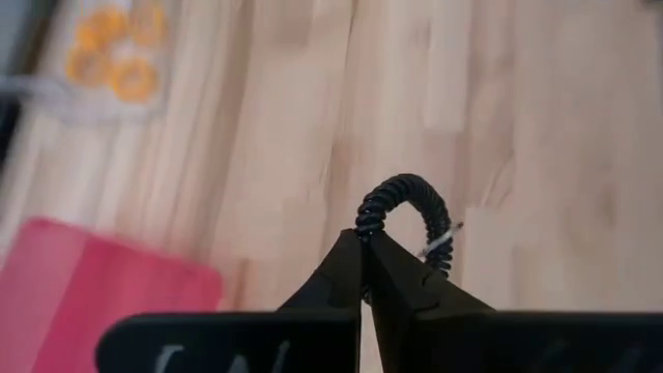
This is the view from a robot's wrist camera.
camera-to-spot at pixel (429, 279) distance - 7.2 centimetres
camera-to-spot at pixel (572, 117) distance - 34.5 centimetres
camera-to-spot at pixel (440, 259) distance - 12.9 centimetres
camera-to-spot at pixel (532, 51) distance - 36.5 centimetres
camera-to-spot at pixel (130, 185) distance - 37.5 centimetres
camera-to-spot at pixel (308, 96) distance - 37.8 centimetres
